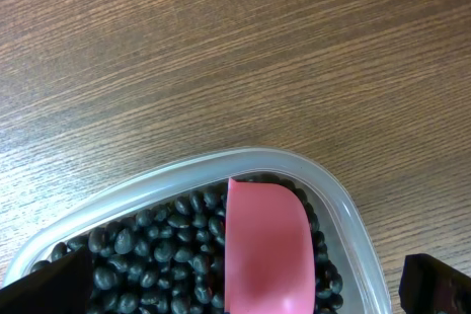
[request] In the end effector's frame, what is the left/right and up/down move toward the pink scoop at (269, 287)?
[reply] 0.007 meters to the right, 0.031 meters down
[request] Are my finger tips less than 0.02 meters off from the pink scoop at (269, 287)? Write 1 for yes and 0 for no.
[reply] 0
